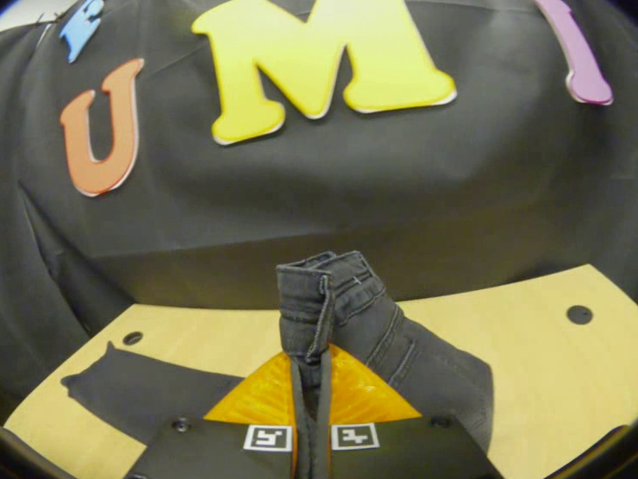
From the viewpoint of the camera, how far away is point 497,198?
1.153 ft

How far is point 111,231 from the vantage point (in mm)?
485

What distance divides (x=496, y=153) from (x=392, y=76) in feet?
0.617

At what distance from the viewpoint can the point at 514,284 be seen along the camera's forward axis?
41.2cm

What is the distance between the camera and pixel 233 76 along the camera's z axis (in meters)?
0.340

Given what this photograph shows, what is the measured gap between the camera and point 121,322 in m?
0.570

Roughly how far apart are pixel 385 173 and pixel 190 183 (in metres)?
0.318

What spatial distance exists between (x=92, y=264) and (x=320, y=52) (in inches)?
27.25

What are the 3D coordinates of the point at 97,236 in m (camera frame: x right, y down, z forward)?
(-0.501, -0.004, 0.485)

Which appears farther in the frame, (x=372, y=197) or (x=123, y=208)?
(x=123, y=208)

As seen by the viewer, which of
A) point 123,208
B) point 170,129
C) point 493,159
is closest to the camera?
point 493,159

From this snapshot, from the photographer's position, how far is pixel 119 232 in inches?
19.17

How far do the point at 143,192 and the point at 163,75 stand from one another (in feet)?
0.845

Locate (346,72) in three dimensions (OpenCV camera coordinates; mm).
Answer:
(40, -256, 314)

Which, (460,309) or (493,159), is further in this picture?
(460,309)

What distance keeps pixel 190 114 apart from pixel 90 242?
41.6cm

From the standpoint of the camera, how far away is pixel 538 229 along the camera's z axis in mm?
366

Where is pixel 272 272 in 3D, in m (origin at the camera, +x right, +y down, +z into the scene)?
(-0.083, 0.066, 0.484)

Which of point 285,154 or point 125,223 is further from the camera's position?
point 125,223

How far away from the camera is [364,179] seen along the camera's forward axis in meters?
0.370

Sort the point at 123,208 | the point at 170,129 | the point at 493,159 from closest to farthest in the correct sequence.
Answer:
the point at 493,159
the point at 170,129
the point at 123,208

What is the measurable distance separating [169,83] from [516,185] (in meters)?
0.604

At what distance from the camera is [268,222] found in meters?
0.428
